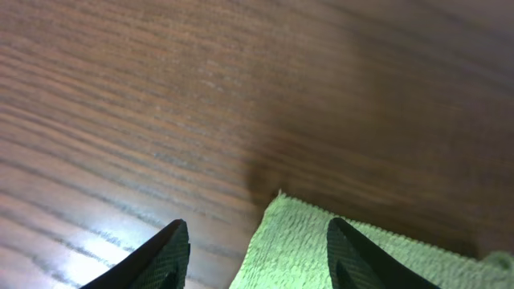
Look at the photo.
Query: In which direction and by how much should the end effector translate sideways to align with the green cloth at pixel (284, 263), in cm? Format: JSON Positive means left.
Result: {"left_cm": -1.6}
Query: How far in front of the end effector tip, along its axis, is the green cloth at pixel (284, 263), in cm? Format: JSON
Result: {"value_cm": 3.1}
